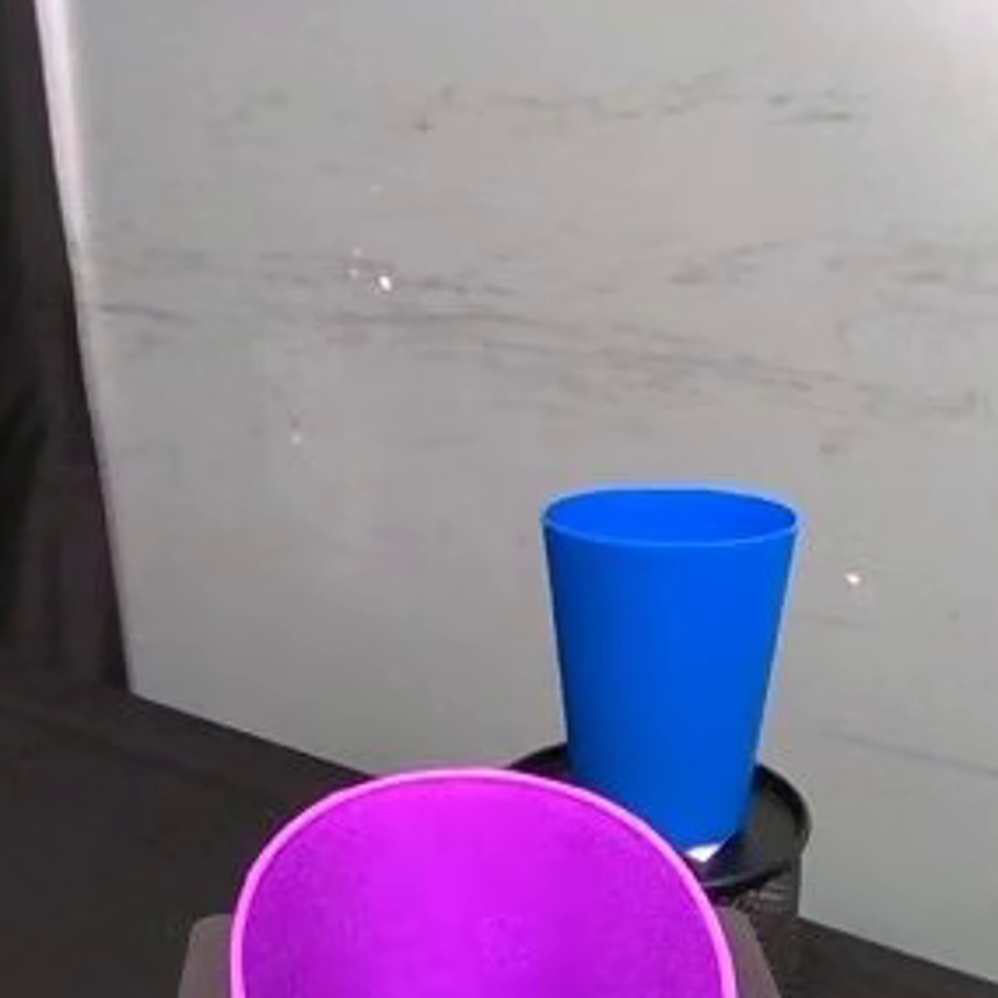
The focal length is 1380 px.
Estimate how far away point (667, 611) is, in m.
0.322
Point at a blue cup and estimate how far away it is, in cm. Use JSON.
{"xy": [670, 576], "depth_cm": 31.8}
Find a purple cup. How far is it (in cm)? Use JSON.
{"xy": [484, 985], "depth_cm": 16.9}
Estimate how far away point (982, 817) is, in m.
0.714
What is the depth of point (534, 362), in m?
0.835
